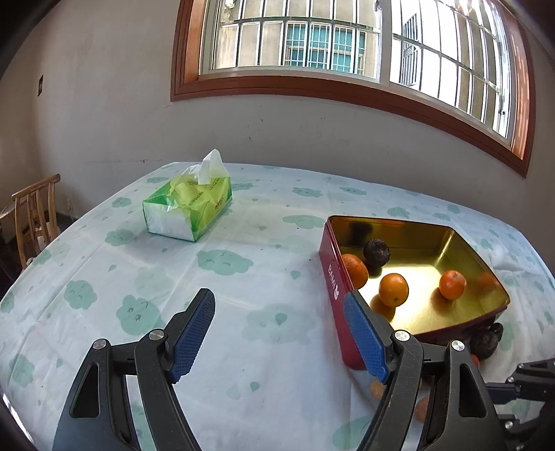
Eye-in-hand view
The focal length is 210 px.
Give me the direct distance from point column 299, row 364 to point column 127, row 256. Report lengths in cm.
approximately 25.5 centimetres
Give an estimate of the distance between point column 368, row 388 and point column 212, row 388. Report lengths in cm.
approximately 12.7 centimetres
How far back from the lens is point column 127, row 256? Report lengths in cm.
approximately 24.1 centimetres
Could you check which is nearer to the camera, point column 299, row 364 or point column 179, row 221?
point column 299, row 364
Camera-to-point column 212, row 388 range? Report lengths in cm.
approximately 12.9 centimetres
What depth would a depth sensor at the camera report for point column 374, row 267? Report lengths in cm.
approximately 26.1 centimetres
Give me the depth of point column 156, row 109. Report lengths in cm.
approximately 64.7 centimetres
